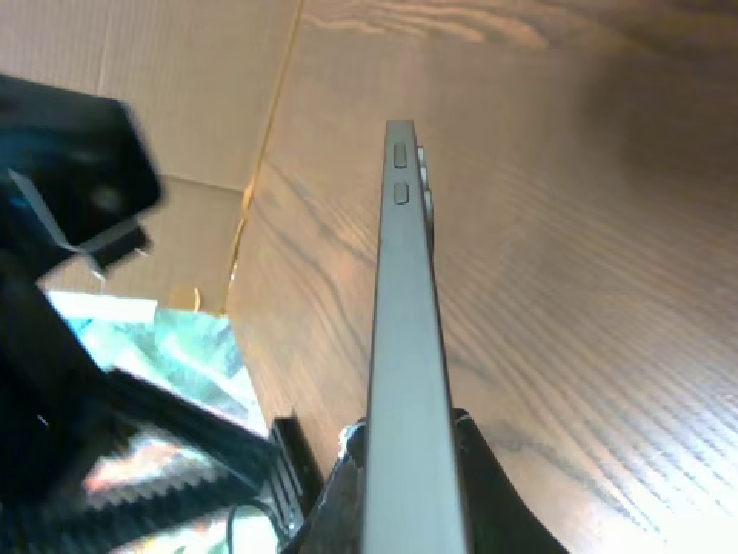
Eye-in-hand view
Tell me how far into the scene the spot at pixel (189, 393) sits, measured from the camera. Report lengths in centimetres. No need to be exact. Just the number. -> 92
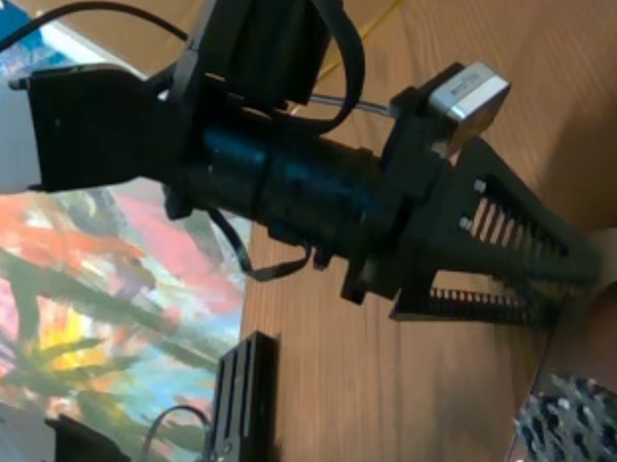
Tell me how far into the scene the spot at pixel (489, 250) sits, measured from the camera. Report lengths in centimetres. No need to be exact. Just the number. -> 31
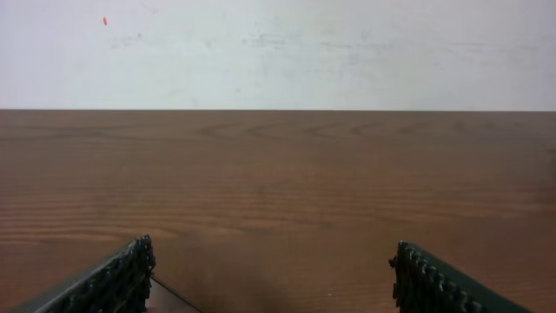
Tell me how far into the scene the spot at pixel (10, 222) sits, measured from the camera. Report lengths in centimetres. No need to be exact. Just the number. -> 31
